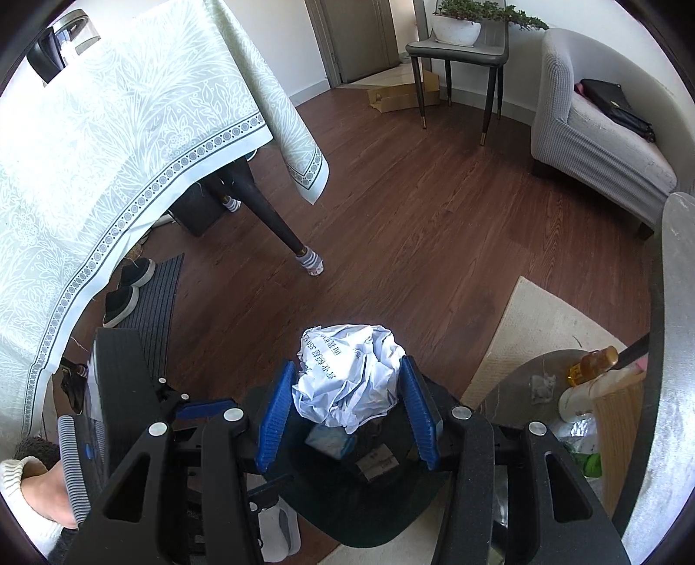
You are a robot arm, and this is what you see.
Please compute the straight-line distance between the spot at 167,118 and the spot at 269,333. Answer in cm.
Close to 55.9 centimeters.
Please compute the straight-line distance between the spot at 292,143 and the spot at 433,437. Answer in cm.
Close to 41.4 centimeters.
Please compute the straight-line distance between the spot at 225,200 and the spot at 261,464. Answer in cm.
Close to 107.5 centimeters.
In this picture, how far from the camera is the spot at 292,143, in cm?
About 35.9 centimeters.
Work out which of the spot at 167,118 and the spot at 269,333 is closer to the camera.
The spot at 167,118 is closer.
